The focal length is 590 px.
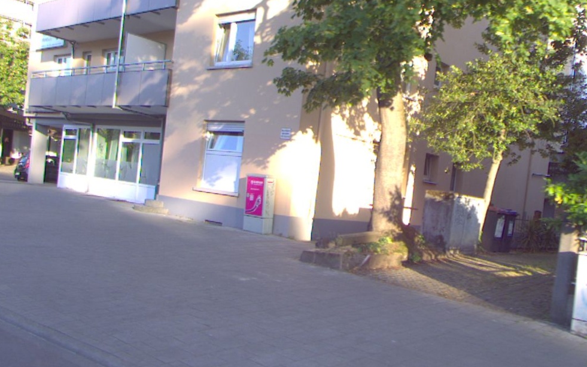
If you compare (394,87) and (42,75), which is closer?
(394,87)

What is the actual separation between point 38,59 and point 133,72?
444 inches

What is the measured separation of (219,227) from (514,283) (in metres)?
8.03

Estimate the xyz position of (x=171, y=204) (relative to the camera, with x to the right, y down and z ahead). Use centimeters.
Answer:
(-341, 59, 1759)

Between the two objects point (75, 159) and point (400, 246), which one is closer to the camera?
point (400, 246)

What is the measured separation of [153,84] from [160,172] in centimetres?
334

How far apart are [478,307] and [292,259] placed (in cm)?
378

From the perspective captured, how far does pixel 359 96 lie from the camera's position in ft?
31.6

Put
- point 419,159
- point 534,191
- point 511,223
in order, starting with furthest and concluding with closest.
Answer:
1. point 534,191
2. point 419,159
3. point 511,223

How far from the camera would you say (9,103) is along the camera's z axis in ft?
134

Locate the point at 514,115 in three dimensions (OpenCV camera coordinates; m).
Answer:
(4.67, -1.40, 12.03)

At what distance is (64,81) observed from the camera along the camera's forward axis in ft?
74.5

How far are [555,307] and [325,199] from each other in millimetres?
8171

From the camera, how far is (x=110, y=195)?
77.1 ft

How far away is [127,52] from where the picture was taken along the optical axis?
2007 cm

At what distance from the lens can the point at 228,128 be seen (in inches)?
634

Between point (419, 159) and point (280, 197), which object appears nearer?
point (280, 197)

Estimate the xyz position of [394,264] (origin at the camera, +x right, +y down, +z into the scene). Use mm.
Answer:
(1850, 1417, 10586)

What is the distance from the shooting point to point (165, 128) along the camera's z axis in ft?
68.1

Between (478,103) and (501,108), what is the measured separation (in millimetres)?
486

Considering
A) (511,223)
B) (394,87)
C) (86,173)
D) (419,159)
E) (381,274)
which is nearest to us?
(381,274)

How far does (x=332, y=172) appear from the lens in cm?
1484

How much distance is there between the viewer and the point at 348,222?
15.4 meters
